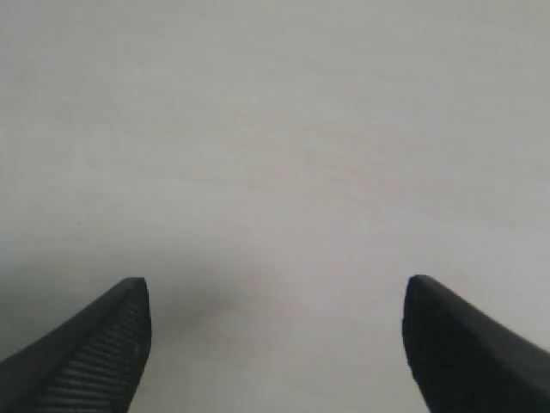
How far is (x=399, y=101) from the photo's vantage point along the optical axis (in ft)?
0.607

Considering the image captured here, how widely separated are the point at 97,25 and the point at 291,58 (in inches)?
3.43

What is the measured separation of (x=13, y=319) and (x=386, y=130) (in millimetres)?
166

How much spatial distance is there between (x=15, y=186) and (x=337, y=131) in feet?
0.441

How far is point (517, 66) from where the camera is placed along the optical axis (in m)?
0.192

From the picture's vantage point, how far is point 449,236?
17.6 cm

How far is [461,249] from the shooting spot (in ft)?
0.573

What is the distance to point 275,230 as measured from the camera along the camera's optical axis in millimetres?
174

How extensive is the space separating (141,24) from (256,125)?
0.227ft

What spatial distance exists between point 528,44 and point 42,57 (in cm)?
21.7

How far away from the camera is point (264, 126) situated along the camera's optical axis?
182 mm

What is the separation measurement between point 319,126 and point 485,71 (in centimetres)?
8.0

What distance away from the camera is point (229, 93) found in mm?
185

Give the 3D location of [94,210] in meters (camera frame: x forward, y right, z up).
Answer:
(0.173, -0.073, -0.008)

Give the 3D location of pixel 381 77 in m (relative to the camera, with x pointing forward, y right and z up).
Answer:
(0.187, 0.047, 0.050)

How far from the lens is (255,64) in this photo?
0.188 metres

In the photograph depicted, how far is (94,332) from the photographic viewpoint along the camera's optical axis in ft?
0.271

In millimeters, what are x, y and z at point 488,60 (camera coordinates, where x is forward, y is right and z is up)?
(193, 97, 59)
